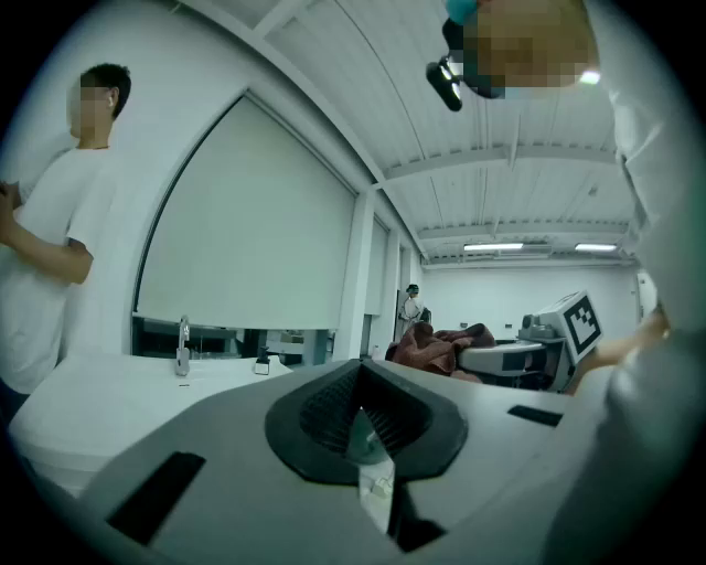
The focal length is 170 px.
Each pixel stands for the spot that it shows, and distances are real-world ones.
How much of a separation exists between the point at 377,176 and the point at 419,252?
2.577 meters

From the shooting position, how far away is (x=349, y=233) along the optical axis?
1.762 m

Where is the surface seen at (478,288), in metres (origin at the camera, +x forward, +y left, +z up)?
(3.423, -2.892, -0.210)

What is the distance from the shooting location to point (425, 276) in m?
4.061

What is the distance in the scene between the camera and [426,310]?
241.7 cm

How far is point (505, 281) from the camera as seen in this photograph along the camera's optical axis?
3.126m

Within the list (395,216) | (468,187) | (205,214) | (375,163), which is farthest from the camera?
(395,216)

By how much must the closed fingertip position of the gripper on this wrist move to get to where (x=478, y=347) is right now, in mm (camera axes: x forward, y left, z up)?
(57, -140, -28)

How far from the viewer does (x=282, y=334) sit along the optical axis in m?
2.325

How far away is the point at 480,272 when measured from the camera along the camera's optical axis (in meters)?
3.455

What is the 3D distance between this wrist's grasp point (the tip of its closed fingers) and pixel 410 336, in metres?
0.113

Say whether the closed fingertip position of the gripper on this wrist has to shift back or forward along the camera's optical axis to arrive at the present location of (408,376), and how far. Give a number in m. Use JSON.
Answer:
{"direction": "back", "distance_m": 0.026}

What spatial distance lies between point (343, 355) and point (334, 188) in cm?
168.4

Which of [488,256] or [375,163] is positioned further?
[488,256]

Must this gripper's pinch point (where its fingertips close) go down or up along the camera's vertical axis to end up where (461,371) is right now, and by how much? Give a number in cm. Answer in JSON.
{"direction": "down", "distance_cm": 4.9}

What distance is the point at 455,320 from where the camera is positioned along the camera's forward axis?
354.1 cm

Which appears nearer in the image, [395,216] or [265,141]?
[265,141]

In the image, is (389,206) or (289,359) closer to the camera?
(289,359)

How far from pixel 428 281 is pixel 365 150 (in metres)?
3.409

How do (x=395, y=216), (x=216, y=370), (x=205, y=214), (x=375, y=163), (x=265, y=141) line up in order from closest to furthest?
(x=216, y=370) → (x=205, y=214) → (x=265, y=141) → (x=375, y=163) → (x=395, y=216)

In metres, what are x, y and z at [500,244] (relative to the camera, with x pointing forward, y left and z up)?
(2.464, -2.652, 0.649)

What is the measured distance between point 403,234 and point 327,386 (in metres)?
2.989

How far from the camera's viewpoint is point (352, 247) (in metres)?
1.747

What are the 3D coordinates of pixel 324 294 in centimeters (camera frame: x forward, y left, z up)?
(145.4, 27.1, -12.7)

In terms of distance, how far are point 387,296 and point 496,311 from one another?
2.877m

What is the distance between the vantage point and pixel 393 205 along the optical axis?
7.843 ft

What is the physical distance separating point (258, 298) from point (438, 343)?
103.8 cm
